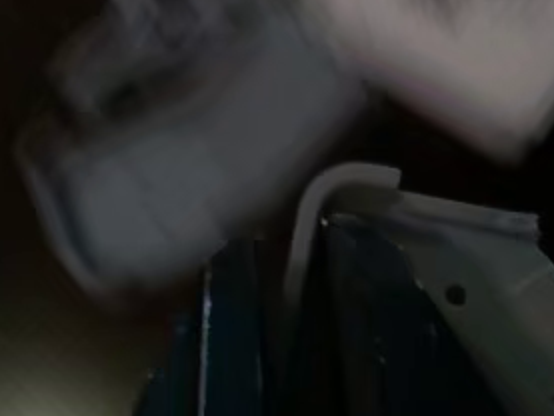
Q1. Can you see whether the surface at (419, 301) or the surface at (93, 251) is farther from the camera?
A1. surface at (93, 251)

Q2. How much distance separates the camera from the surface at (311, 263) in cm?
A2. 11.0

Q3. Depth estimate for the surface at (199, 69), please. Give it in cm.
A3. 20.8

